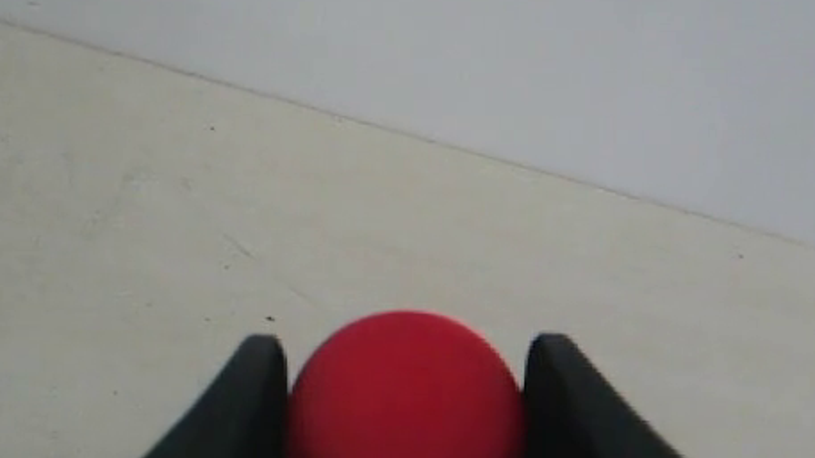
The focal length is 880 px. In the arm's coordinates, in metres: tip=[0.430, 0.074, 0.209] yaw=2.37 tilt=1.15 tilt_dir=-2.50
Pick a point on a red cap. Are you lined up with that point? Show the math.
Red cap: at (405, 442)
Where the gripper would land if lowered straight down: (407, 398)
Error right in the picture ≈ -0.004 m
Error up in the picture ≈ -0.012 m
Picture right, in the arm's axes = (cos(yaw), sin(yaw)) = (cos(2.37), sin(2.37)) = (-0.717, 0.697)
Picture up, in the arm's axes = (-sin(yaw), cos(yaw)) = (-0.697, -0.717)
Move = error right × picture right + error up × picture up = -0.004 × (-0.717, 0.697) + (-0.012) × (-0.697, -0.717) = (0.011, 0.006) m
Goal = tip + move = (0.430, 0.074) + (0.011, 0.006) = (0.441, 0.080) m
Length of the move = √(0.011² + 0.006²) = 0.013 m
Lined up (within 0.02 m)? 0.013 < 0.02, so yes
